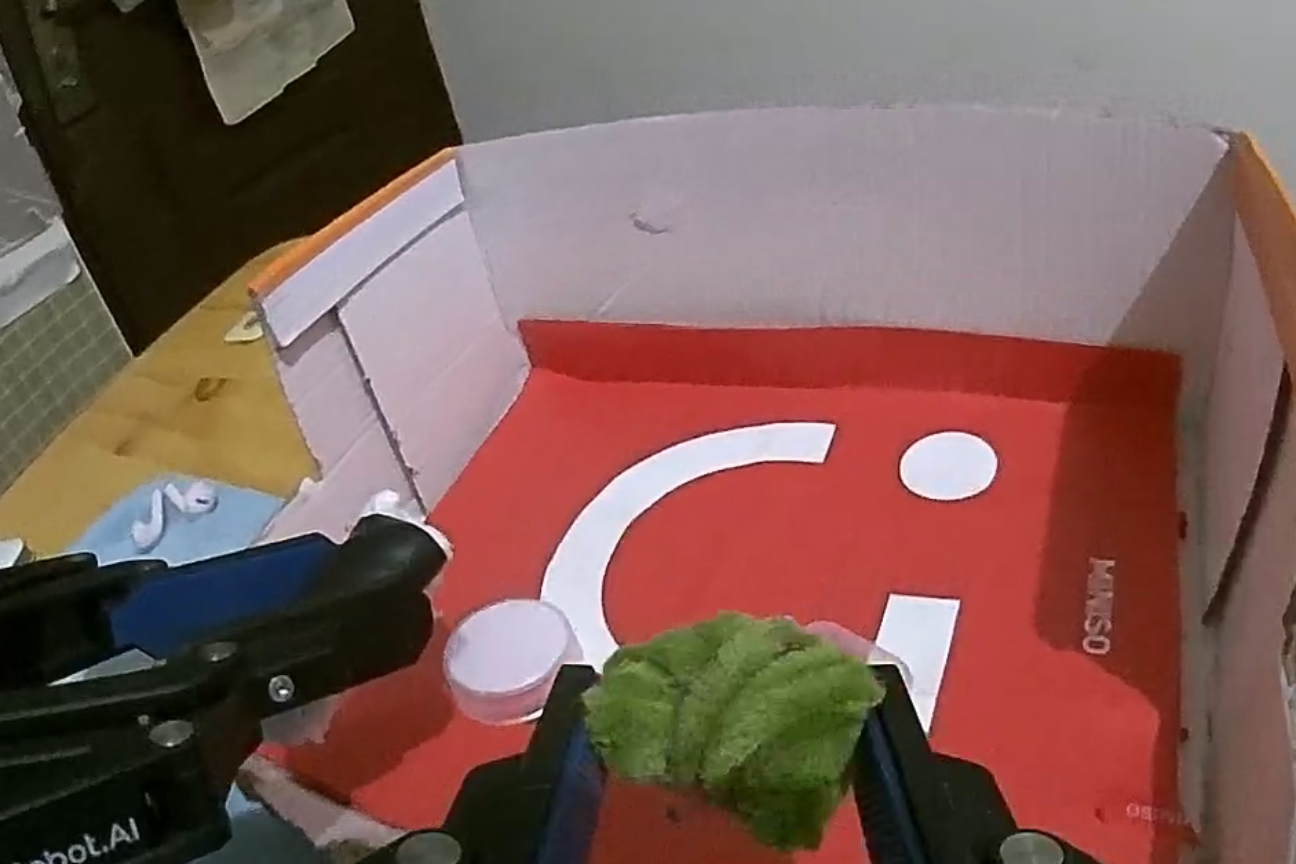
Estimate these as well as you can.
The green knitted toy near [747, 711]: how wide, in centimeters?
Something like 2.5 centimeters.
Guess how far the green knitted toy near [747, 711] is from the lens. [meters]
Close to 0.102 meters.
